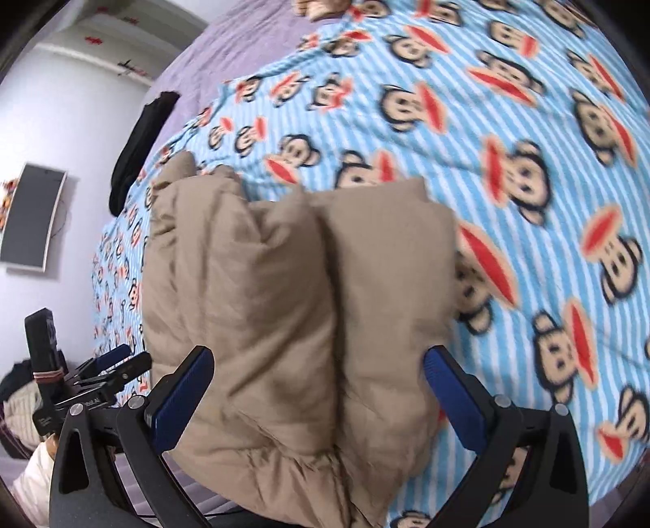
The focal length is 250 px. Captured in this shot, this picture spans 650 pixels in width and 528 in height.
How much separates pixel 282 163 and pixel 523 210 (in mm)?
253

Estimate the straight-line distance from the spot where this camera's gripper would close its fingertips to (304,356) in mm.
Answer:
13

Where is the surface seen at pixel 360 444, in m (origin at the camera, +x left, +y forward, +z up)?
(-0.027, 0.132, -0.106)

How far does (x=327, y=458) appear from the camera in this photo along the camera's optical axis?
138 mm

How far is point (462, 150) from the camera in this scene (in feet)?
0.56

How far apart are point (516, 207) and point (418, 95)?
14.4 centimetres

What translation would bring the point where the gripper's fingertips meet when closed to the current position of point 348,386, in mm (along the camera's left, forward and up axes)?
(-18, 15, -31)

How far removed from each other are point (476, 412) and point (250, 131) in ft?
1.34

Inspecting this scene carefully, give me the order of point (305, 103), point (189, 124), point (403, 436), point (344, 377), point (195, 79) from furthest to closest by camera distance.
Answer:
point (195, 79)
point (189, 124)
point (305, 103)
point (344, 377)
point (403, 436)

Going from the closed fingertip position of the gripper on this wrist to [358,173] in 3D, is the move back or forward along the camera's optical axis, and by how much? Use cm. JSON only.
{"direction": "forward", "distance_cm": 8.8}

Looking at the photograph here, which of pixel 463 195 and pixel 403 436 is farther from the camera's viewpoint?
pixel 463 195

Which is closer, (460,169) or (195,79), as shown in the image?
(460,169)

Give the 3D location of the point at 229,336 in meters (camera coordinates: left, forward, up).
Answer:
(0.049, 0.130, -0.032)

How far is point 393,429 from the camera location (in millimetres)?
117

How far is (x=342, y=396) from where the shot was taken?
0.485ft

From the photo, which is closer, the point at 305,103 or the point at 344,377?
the point at 344,377

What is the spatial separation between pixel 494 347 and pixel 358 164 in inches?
7.77

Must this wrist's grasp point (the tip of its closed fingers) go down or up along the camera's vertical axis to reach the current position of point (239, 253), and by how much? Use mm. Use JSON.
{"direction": "up", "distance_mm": 48}

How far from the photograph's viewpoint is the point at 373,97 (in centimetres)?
21.1

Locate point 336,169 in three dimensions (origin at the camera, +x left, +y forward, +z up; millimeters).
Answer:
(-18, 228, 106)

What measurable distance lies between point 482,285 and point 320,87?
306 millimetres

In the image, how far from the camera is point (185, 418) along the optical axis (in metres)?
0.07

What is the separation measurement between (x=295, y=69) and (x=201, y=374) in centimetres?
43.2

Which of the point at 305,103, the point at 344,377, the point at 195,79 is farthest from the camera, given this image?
the point at 195,79

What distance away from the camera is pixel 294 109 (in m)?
0.28

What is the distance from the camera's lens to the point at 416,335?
0.12 metres

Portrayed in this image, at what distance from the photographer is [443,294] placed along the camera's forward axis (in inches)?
4.75
